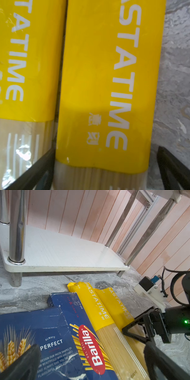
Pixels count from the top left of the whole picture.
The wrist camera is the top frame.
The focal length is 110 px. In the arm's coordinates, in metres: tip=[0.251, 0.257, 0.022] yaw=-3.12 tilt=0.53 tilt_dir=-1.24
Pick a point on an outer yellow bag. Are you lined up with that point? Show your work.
Outer yellow bag: pixel (106, 82)
Going straight down, the gripper lands at: (105, 153)
Gap right in the picture ≈ 0.004 m
Gap up in the picture ≈ 0.057 m
Picture right, in the arm's axes = (cos(yaw), sin(yaw)) = (cos(-3.12), sin(-3.12)) = (-1.000, -0.022)
Picture up, in the arm's axes = (-sin(yaw), cos(yaw)) = (0.022, -1.000)
Move = gap right × picture right + gap up × picture up = 0.004 × (-1.000, -0.022) + 0.057 × (0.022, -1.000) = (-0.003, -0.057) m
Goal = tip + move = (0.251, 0.257) + (-0.003, -0.057) = (0.248, 0.200) m
Length of the move = √((-0.003)² + (-0.057)²) = 0.057 m
Lined up (within 0.02 m)? 0.057 ≥ 0.02, so no
